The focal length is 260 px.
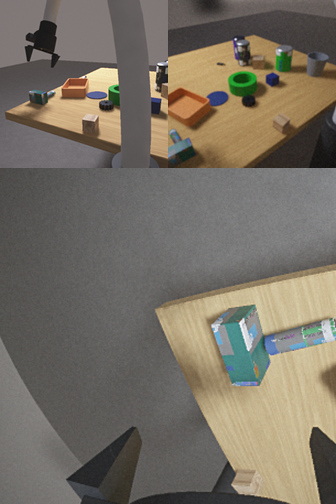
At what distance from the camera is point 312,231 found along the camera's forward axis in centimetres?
69.1

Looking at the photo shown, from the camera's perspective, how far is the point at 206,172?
80.7cm

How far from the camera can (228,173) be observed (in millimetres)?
765

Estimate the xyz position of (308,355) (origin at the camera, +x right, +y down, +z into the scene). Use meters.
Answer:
(0.139, 0.022, 0.229)

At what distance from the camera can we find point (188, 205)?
35.98 inches

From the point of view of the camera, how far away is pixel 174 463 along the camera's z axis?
6.694 feet

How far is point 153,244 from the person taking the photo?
3.599ft

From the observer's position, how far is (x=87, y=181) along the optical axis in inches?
46.13

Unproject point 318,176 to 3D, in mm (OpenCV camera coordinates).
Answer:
(442, -505, 592)

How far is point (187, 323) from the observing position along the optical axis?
0.302 metres

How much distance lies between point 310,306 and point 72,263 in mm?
1579

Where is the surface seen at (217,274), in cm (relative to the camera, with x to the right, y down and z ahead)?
(19.1, -24.3, 98.0)

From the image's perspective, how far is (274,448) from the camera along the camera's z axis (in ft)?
1.062
